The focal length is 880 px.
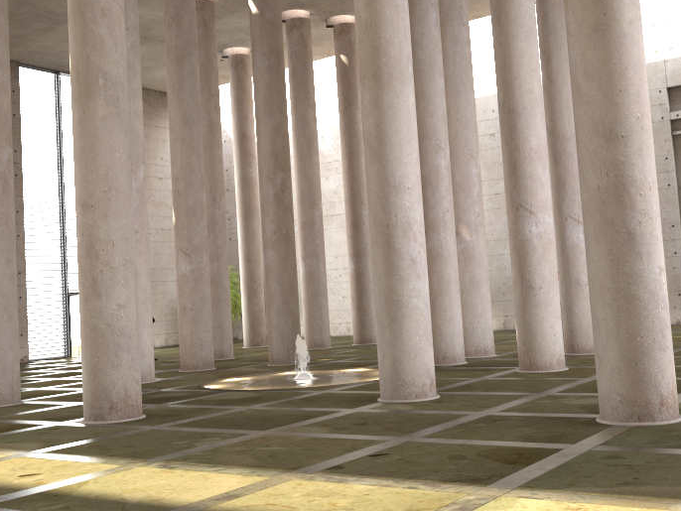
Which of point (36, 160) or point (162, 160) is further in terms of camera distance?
point (162, 160)

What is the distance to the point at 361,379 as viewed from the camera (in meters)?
16.0

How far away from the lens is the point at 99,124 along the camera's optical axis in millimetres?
12197

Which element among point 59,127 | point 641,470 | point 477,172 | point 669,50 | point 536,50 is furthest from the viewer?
point 59,127

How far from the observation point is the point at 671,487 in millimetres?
6267

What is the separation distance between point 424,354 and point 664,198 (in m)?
17.6

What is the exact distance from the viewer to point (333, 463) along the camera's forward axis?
7.99 meters

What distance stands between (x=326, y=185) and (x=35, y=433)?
24050mm

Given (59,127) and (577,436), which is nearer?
(577,436)

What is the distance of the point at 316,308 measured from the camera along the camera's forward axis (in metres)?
26.8

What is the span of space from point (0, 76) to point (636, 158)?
11.4 metres

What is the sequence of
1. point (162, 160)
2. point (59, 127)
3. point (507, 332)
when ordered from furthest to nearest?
point (162, 160)
point (59, 127)
point (507, 332)

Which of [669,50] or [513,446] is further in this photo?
[669,50]

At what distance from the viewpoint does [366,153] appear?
497 inches

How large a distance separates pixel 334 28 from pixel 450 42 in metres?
9.30

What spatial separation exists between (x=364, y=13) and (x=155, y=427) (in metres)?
6.43

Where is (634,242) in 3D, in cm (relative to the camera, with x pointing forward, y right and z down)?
(910, 304, -13)

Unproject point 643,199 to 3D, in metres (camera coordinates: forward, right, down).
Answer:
(9.14, 3.15, -0.58)

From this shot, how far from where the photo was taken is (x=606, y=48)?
9222mm

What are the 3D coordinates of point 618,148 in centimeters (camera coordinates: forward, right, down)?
(916, 290, -112)

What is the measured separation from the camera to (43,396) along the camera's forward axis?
16.7 m

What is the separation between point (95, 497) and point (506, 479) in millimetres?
3283

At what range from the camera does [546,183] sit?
1544 cm
